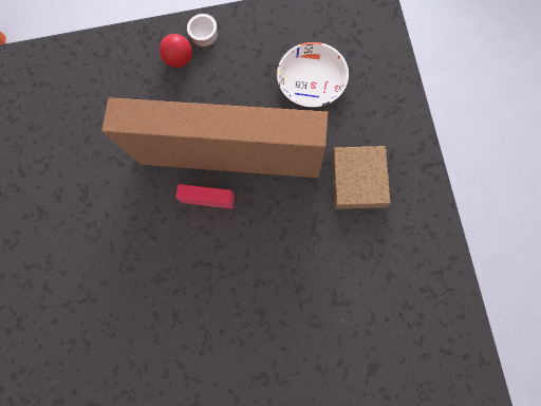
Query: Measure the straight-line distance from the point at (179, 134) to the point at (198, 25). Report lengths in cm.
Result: 22 cm.
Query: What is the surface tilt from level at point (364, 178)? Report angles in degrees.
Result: 0°.
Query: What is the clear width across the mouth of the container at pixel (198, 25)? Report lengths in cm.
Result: 3 cm.
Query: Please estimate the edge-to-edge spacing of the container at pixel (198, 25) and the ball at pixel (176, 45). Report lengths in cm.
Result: 1 cm.
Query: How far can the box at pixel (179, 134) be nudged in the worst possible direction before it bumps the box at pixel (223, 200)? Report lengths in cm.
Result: 3 cm.
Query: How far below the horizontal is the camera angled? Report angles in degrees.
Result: 77°.
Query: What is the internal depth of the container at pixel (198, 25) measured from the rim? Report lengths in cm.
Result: 1 cm.
